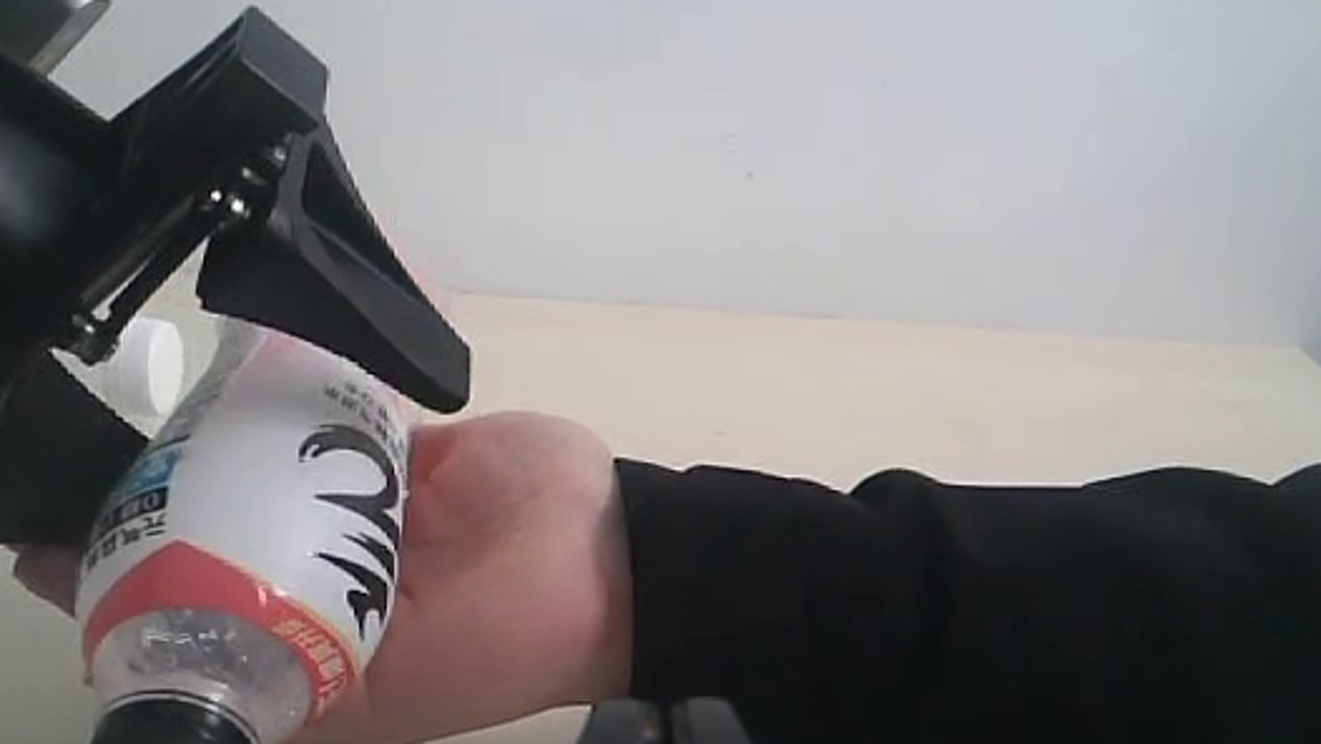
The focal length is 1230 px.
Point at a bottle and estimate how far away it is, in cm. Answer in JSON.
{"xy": [239, 571], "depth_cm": 22.6}
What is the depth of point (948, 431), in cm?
59.6
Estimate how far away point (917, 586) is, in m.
0.275
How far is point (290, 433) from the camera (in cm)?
25.6
